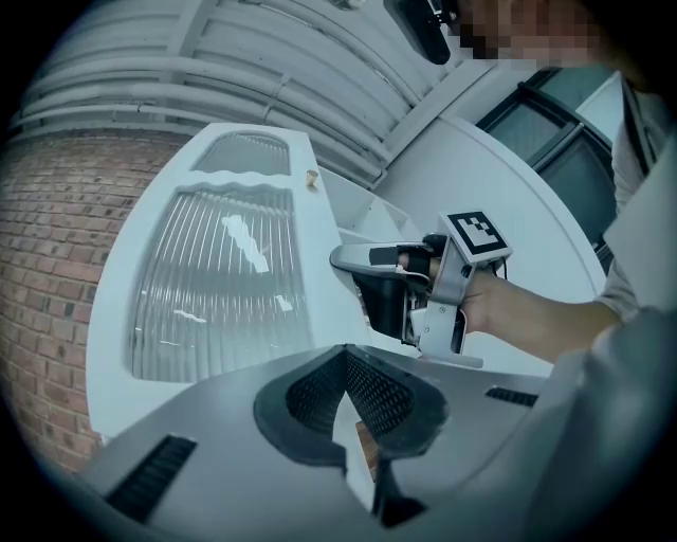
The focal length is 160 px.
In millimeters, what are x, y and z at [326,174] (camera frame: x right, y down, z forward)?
(-56, -352, 533)

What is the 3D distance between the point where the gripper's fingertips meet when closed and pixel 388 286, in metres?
0.09

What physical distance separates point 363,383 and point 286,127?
1167 millimetres

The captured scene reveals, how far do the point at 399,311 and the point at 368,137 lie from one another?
4.041 feet

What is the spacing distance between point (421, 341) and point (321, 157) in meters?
1.24

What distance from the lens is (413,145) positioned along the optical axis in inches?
45.46

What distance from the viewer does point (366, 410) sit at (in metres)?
0.08

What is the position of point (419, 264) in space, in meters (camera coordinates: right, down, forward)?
(0.076, -0.006, 0.148)

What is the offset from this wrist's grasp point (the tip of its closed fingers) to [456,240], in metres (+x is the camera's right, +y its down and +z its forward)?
(0.096, -0.080, 0.015)

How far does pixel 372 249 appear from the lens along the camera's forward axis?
159 millimetres

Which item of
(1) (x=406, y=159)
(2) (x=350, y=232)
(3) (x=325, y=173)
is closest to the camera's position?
(2) (x=350, y=232)

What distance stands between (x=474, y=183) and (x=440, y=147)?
1.462 feet

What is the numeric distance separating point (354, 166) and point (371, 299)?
1.25 m

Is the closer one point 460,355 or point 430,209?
point 460,355

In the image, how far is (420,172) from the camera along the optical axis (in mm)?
1108

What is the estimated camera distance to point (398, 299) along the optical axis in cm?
17.6

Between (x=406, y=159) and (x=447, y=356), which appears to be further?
(x=406, y=159)

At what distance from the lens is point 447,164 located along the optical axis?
92.9 cm

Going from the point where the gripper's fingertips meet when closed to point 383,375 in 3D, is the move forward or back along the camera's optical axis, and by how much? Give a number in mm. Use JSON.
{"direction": "back", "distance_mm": 42}

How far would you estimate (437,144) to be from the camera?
0.98 metres

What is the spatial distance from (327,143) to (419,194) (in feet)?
2.55

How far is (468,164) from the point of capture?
2.674 ft

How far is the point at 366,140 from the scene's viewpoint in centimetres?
92.0

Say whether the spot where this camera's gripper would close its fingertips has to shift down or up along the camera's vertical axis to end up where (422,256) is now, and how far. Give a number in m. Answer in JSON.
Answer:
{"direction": "up", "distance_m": 0.066}

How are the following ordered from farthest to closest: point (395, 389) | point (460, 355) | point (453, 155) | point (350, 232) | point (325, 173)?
point (453, 155), point (325, 173), point (350, 232), point (460, 355), point (395, 389)

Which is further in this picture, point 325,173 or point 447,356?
point 325,173

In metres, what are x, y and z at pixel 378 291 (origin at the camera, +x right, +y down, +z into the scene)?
(0.042, 0.025, 0.181)
